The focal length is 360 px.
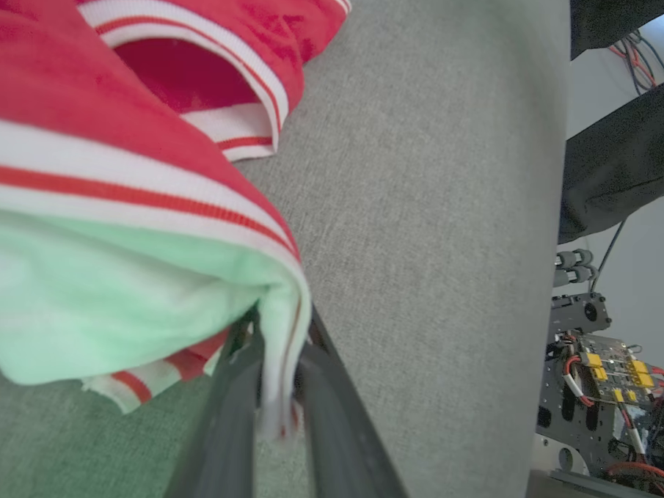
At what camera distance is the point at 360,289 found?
174 millimetres

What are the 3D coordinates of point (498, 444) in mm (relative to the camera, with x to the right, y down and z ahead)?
(85, 101, 199)

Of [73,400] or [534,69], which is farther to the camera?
[534,69]

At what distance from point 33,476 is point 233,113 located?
145 millimetres

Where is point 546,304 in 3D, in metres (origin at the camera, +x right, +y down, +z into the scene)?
(0.132, 0.035, 0.243)

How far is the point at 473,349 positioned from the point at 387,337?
0.06 m

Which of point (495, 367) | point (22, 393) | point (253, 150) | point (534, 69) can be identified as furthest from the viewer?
point (534, 69)

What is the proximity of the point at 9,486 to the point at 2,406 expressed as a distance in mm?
24

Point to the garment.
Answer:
(53, 174)

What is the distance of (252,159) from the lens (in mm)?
159

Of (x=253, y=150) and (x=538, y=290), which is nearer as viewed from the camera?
(x=253, y=150)

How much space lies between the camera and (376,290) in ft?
0.59

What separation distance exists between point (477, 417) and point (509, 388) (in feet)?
0.10

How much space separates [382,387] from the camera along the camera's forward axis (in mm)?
169

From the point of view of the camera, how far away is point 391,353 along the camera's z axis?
0.17 m

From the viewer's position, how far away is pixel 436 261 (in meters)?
0.20

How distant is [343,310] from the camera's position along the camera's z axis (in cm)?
16.7

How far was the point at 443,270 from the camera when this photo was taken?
205 mm
